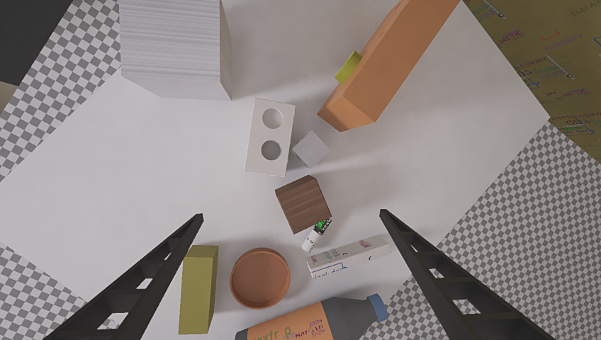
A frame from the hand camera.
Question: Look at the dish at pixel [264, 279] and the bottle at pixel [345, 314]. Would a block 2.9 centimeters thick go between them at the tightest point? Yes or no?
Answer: No

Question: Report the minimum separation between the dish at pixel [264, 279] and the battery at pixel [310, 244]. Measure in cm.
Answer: 2.7 centimeters

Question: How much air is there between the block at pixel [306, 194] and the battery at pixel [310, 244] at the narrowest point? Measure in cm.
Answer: 0.7 centimeters

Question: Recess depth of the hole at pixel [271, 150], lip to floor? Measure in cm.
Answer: 1.7 centimeters

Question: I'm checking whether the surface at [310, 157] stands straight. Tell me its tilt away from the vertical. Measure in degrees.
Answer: 90°

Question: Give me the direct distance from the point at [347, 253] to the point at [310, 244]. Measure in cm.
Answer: 4.8 centimeters

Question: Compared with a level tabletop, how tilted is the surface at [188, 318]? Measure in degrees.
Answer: 0°

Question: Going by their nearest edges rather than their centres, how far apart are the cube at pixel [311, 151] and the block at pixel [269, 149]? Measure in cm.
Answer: 0.6 centimeters

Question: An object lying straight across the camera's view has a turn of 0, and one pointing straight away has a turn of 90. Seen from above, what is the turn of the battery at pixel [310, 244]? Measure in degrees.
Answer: 55°

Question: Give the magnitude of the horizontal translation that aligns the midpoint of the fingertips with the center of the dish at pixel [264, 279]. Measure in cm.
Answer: 12.1 centimeters

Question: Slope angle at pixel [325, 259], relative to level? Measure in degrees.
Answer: 90°

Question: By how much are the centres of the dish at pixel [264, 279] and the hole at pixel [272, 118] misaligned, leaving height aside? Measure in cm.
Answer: 19.1 centimeters

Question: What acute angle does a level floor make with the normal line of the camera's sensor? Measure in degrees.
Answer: 80°

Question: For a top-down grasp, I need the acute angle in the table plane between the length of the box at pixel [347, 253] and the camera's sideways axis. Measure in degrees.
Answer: 14°

